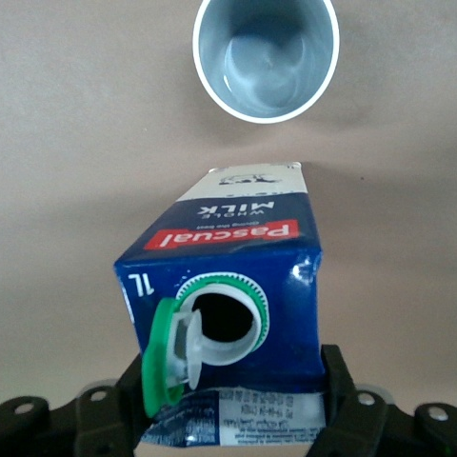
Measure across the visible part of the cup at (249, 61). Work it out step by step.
Physical size ≈ 7.9 cm
Edge pixels: (194, 61), (336, 61)
Size in pixels = 336 - 194 = 142 px
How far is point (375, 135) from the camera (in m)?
0.30
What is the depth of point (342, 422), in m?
0.10
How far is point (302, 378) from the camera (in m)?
0.13
